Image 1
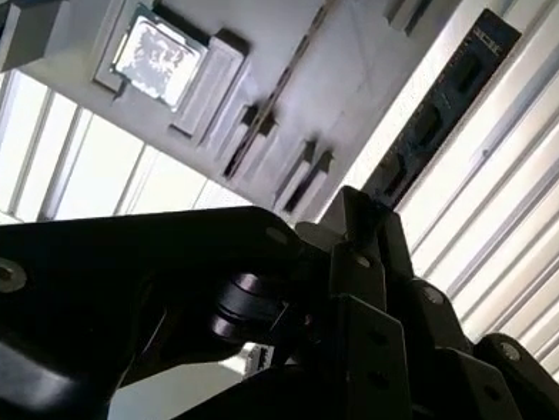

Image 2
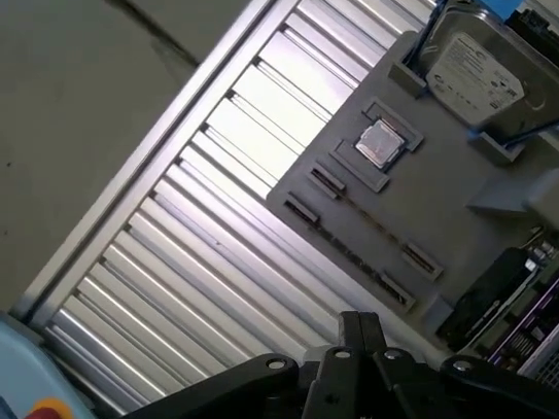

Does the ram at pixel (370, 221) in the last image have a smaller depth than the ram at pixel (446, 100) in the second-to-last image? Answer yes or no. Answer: no
